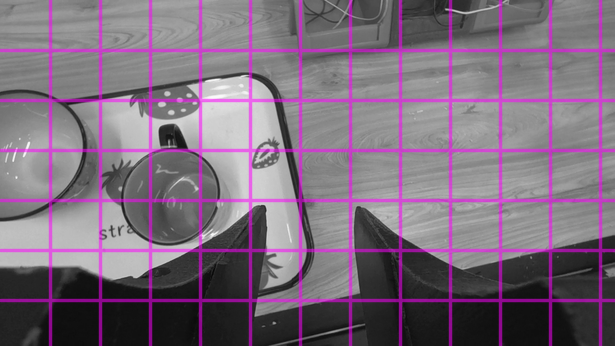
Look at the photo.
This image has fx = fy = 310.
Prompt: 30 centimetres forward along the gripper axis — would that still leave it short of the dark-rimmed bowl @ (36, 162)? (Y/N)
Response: N

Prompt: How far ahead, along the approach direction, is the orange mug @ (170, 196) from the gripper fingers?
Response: 12.6 centimetres

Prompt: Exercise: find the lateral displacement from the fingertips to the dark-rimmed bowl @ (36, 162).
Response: Left by 30.7 centimetres

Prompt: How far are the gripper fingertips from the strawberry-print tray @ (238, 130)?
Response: 26.7 centimetres

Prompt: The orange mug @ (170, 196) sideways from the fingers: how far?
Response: Left by 16.1 centimetres

